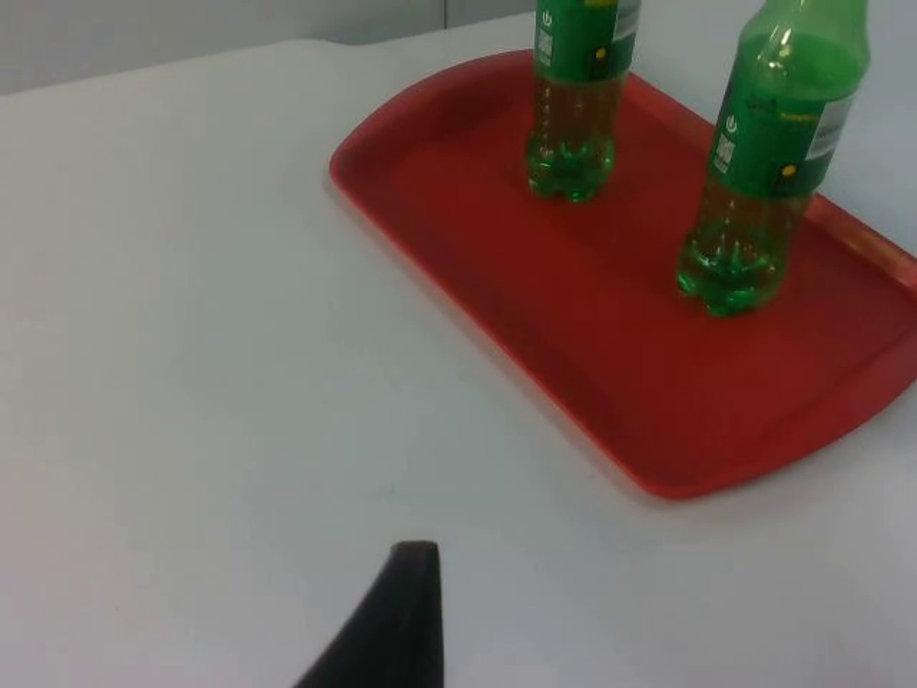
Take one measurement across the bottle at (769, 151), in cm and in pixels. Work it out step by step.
Physical size ≈ 5.9 cm
Endpoints: (715, 137), (827, 167)
Size in the image = √((827 - 715)² + (167 - 137)²) = 116 px
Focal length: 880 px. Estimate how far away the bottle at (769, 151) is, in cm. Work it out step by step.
Depth = focal length × physical size / size in the image = 880 × 5.9 / 116 = 44.8 cm
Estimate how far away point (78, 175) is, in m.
0.619
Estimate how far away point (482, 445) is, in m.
0.475
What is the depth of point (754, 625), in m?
0.412
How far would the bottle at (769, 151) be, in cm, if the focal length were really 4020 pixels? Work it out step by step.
Depth = focal length × physical size / size in the image = 4020 × 5.9 / 116 = 204.5 cm
